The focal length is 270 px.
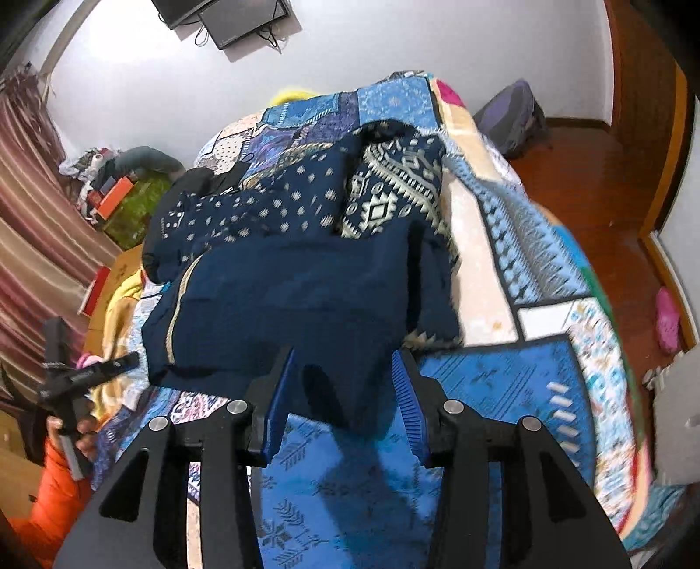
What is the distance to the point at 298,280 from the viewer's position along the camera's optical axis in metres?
0.168

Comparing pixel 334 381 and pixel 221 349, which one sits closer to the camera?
pixel 334 381

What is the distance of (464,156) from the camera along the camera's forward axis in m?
0.446

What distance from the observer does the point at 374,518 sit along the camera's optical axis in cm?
10.5

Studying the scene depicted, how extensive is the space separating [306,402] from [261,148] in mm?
501

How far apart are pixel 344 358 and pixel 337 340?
11 mm

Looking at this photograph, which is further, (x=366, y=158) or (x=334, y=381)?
(x=366, y=158)

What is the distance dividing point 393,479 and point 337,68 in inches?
60.48

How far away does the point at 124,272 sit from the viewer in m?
0.748

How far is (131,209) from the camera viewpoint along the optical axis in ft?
3.851

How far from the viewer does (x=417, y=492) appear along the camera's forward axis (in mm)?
109

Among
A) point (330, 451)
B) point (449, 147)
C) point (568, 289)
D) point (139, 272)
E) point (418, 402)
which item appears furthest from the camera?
point (139, 272)

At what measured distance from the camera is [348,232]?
0.743ft

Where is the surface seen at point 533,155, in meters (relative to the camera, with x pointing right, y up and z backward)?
(0.997, 0.714, -1.017)

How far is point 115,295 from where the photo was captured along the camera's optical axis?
493 millimetres

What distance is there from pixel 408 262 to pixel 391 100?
60.8 centimetres

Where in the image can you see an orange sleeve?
(48,485)

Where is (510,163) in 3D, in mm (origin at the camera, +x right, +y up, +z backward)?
(830, 632, -1037)
